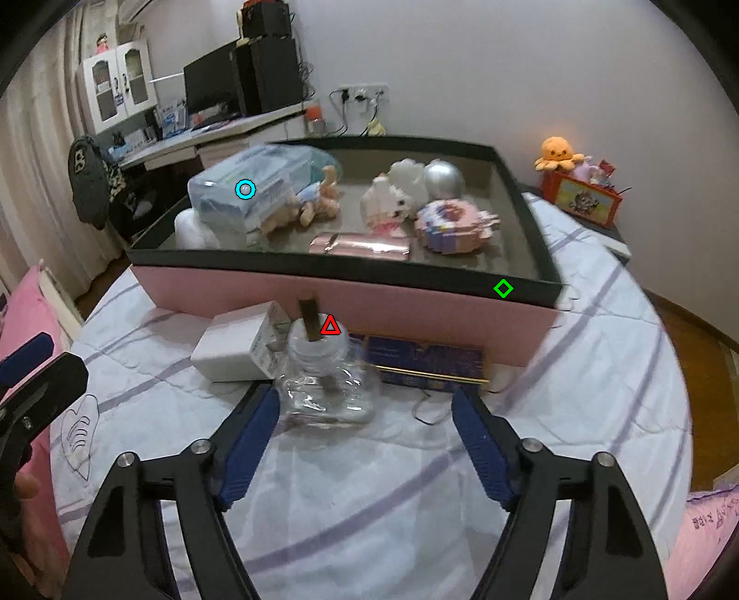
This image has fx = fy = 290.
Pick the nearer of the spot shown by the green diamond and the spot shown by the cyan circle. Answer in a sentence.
In the comparison between the spot shown by the green diamond and the spot shown by the cyan circle, the closer to the camera is the spot shown by the green diamond.
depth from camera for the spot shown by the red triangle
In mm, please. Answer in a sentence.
The z-distance from the camera to the spot shown by the red triangle is 105 mm.
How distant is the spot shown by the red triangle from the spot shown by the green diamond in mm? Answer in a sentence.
From the spot shown by the green diamond to the spot shown by the red triangle it is 72 mm.
